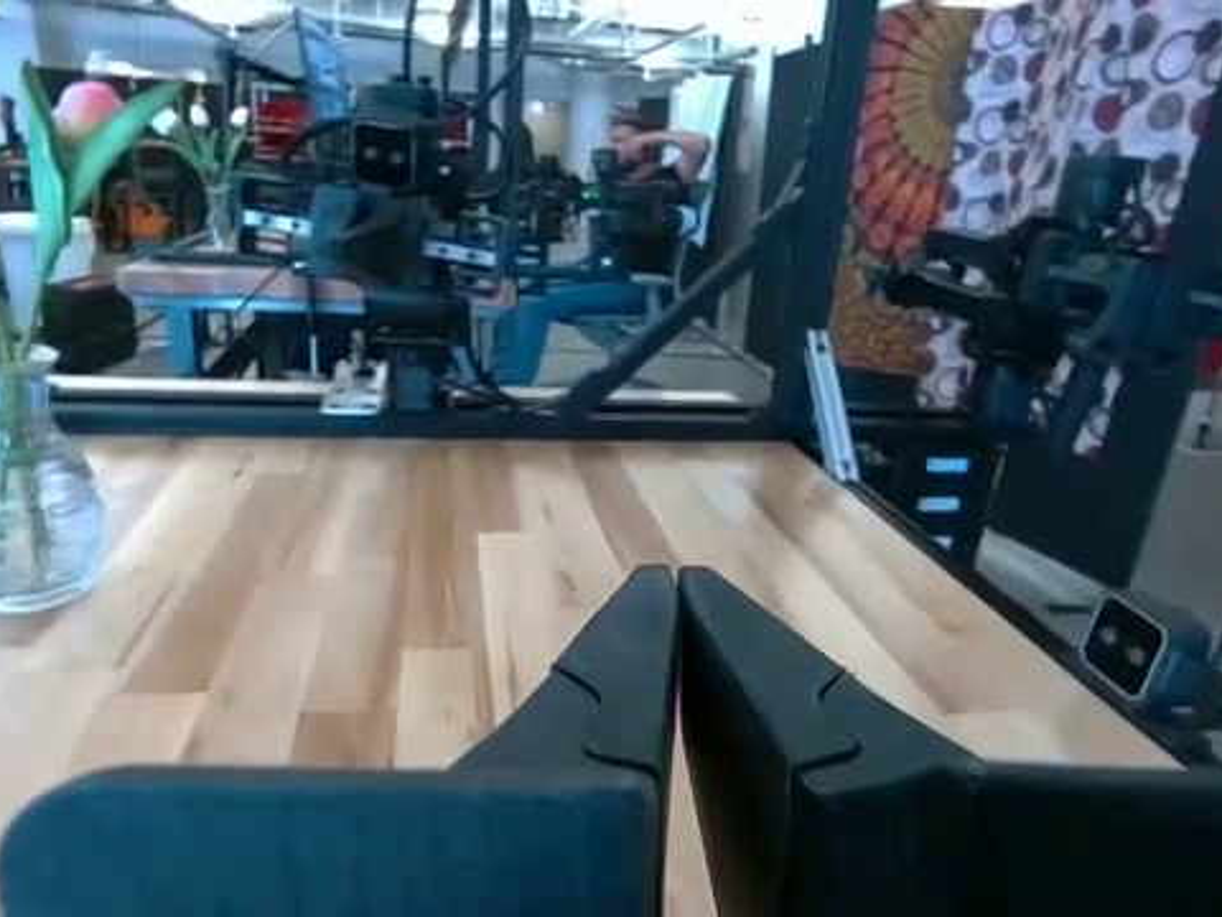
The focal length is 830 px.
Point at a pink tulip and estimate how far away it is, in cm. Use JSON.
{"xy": [87, 103], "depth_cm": 44.0}
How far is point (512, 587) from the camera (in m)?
0.505
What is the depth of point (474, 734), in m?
0.373
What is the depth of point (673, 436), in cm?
80.5
